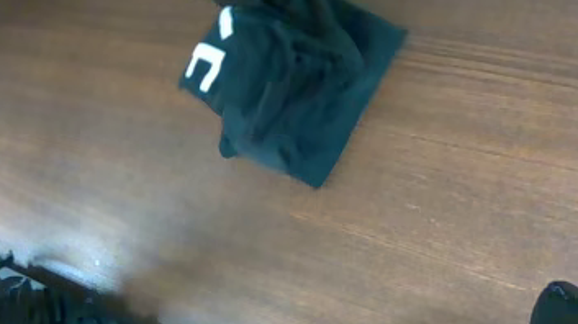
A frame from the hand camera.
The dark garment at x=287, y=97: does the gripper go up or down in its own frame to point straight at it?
Down.
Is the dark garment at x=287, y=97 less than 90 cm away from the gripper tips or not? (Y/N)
Y.
